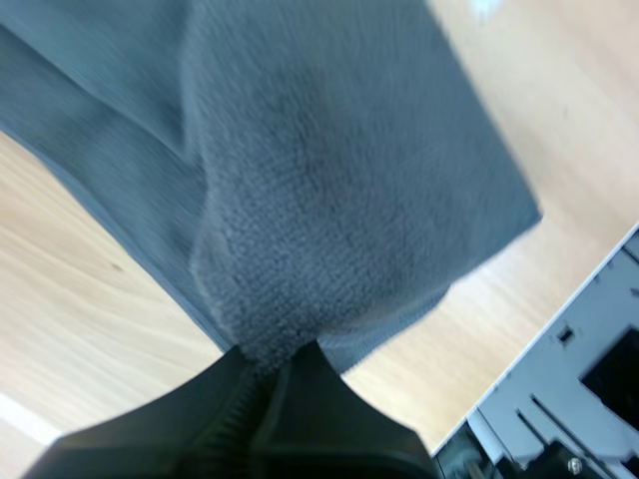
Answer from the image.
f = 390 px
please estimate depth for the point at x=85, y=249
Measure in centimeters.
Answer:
22 centimeters
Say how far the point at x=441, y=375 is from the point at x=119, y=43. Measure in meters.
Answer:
0.25 meters
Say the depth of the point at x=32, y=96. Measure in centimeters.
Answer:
20 centimeters
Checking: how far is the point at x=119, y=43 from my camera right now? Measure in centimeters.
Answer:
19 centimeters
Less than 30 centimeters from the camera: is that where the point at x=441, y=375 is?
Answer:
Yes
